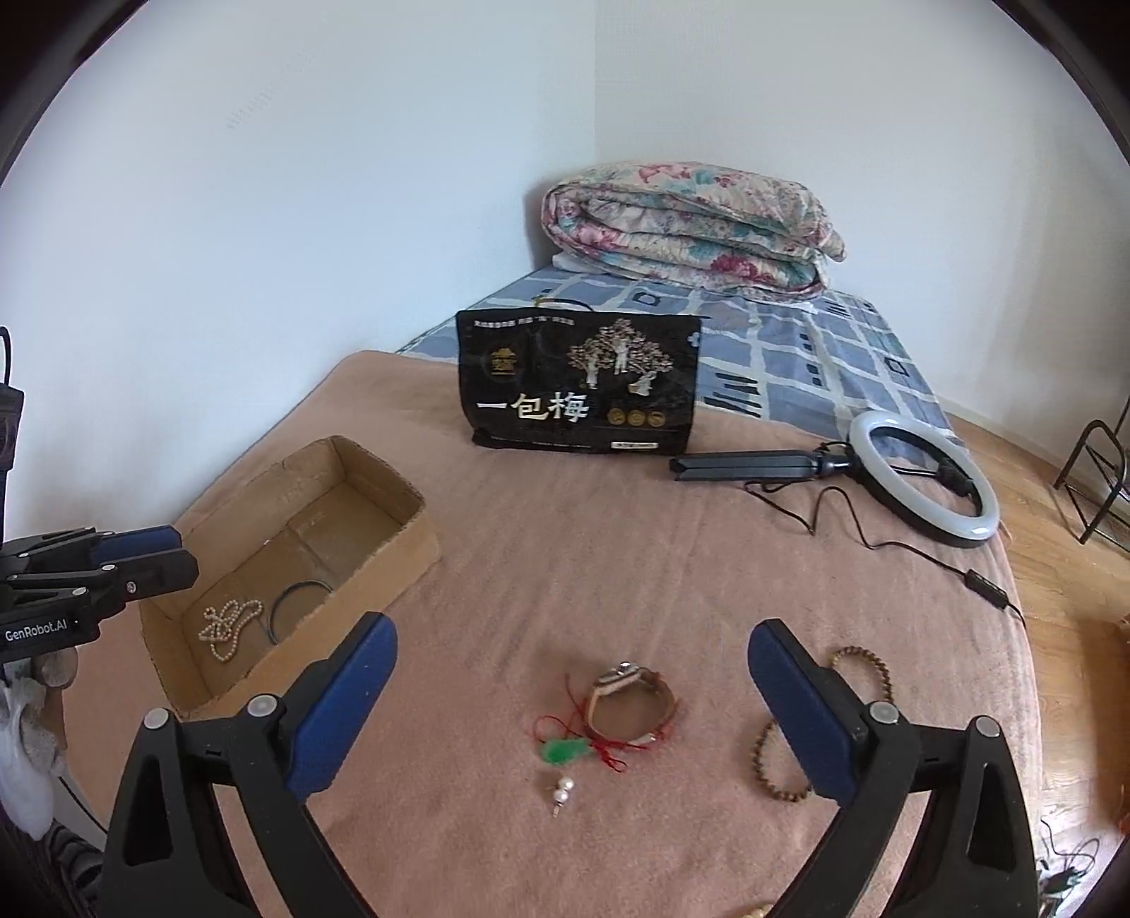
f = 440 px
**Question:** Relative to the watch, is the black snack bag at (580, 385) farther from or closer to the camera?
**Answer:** farther

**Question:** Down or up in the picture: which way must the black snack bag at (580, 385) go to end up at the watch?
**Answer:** down

